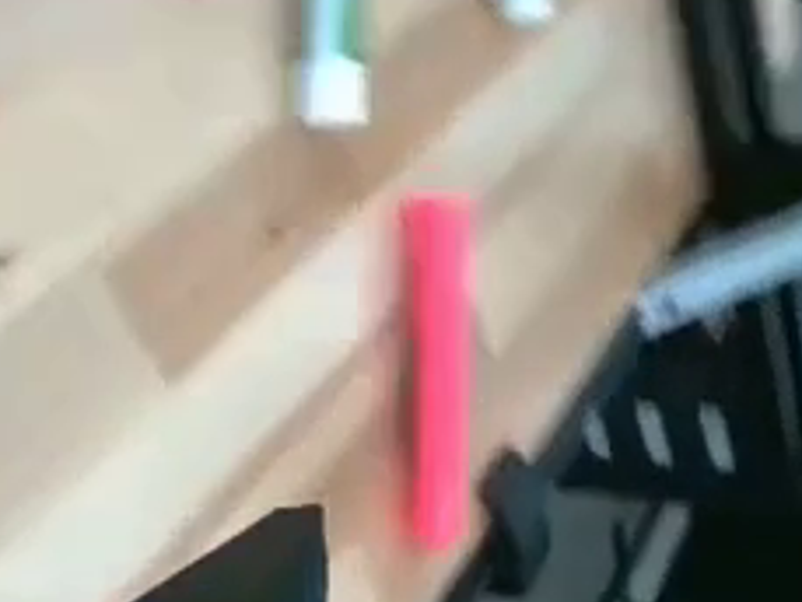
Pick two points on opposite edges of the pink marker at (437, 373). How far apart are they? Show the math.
Physical size: about 12.0 cm
Edge pixels: (437, 197), (437, 547)
Size in the image = 547 - 197 = 350 px
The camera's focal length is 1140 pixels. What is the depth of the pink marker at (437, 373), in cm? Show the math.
Distance from the camera = focal length * physical size / size in the image = 1140 * 12.0 / 350 = 39.1 cm
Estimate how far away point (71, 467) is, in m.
0.273
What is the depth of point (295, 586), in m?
0.089
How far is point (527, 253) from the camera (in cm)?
45.4
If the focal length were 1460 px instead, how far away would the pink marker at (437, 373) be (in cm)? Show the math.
Distance from the camera = focal length * physical size / size in the image = 1460 * 12.0 / 350 = 50.1 cm
